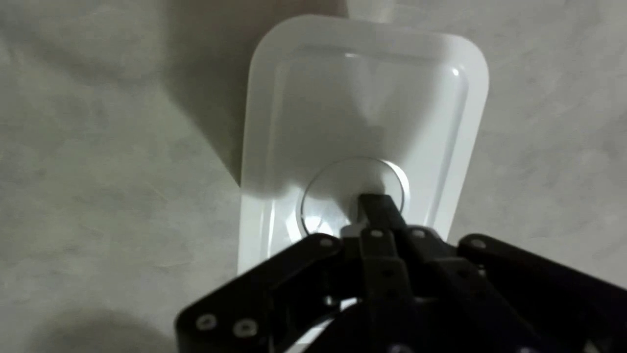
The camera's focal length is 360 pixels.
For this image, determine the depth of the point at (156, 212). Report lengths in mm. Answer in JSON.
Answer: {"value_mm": 320}
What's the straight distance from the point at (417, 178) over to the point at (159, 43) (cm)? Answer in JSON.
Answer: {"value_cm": 21.9}
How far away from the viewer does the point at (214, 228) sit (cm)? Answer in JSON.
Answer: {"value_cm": 33.8}
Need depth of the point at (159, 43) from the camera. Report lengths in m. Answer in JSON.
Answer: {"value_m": 0.272}
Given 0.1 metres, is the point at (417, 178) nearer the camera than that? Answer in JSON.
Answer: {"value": false}
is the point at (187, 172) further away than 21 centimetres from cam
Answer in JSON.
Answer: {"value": true}
